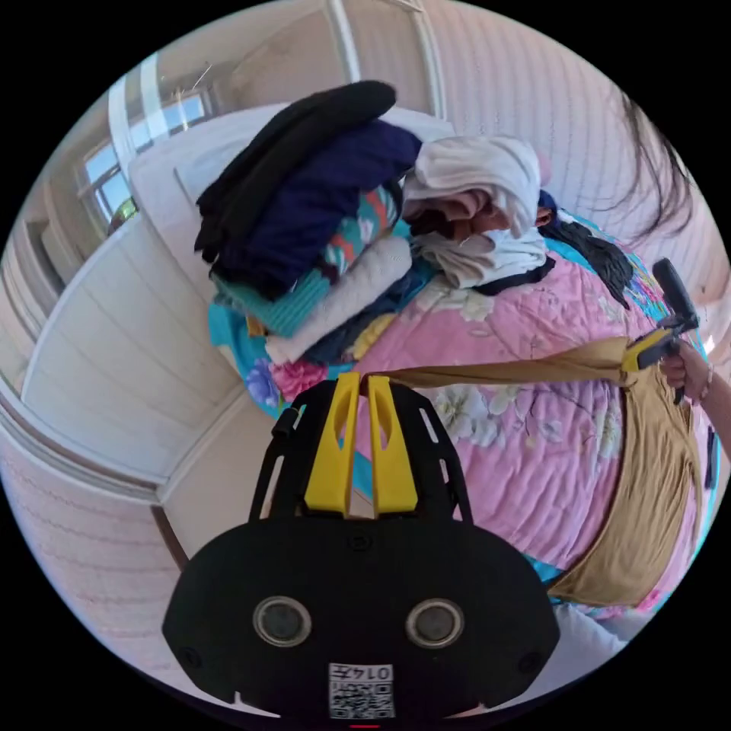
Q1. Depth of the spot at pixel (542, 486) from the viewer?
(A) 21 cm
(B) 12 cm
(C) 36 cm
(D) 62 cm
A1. A

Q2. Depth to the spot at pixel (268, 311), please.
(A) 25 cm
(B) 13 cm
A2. A

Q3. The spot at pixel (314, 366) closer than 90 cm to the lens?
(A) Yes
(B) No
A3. A

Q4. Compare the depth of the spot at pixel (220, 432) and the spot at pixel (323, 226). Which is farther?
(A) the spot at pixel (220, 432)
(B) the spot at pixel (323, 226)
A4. A

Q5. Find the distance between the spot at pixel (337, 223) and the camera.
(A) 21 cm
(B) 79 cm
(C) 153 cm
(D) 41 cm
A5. A

